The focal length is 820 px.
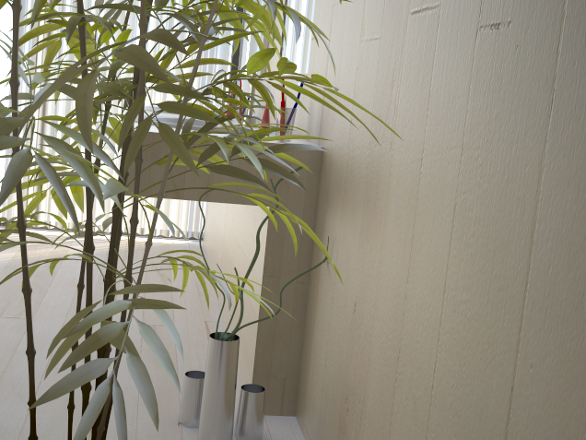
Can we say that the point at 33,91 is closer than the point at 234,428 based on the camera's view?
No

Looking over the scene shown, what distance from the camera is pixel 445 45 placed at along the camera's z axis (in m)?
1.35

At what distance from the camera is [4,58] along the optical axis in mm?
14127

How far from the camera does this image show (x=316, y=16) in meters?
2.49

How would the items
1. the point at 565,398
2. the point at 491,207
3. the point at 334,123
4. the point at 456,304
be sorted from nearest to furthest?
the point at 565,398 → the point at 491,207 → the point at 456,304 → the point at 334,123

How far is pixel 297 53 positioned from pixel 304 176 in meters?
0.73

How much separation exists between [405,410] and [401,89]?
60cm

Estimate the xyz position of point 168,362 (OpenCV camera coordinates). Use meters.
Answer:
(-0.14, 0.16, 0.93)

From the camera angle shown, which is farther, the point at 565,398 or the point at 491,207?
the point at 491,207

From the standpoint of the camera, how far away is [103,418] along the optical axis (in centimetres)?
112

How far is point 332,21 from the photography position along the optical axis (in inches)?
88.9

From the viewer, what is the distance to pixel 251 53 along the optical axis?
3947 millimetres

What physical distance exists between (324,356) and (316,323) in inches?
5.5

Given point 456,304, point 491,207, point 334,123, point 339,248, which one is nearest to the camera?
point 491,207

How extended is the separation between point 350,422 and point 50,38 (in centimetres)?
107

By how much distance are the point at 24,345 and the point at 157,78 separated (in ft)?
5.99

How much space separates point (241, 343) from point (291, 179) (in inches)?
63.5

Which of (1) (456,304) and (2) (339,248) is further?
(2) (339,248)

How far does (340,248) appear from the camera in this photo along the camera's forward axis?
1973mm

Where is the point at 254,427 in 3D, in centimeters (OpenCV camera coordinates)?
(-10, 54, 215)

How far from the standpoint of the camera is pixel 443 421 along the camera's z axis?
125 cm

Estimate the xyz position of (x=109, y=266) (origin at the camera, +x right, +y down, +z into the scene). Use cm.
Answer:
(-25, 6, 109)

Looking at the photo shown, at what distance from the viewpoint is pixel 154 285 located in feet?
3.23
